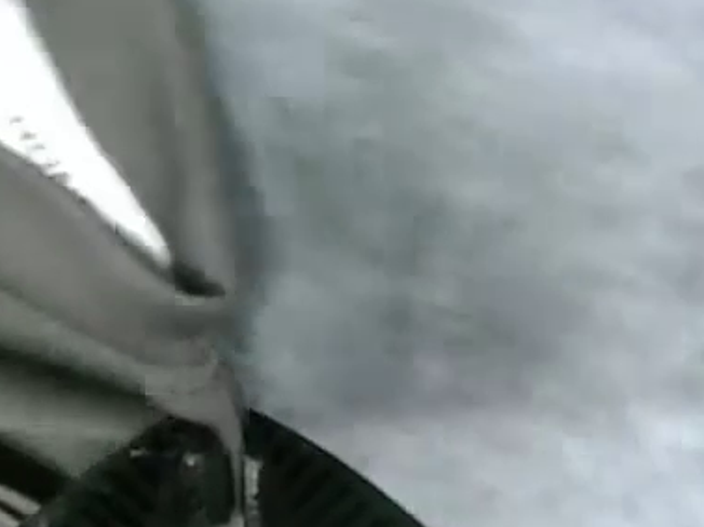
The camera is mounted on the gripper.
pixel (209,492) distance from viewpoint:
12 cm
pixel (51,10) compared to pixel (663,313), nearer:
pixel (51,10)
camera depth of pixel (172,347):
12 cm
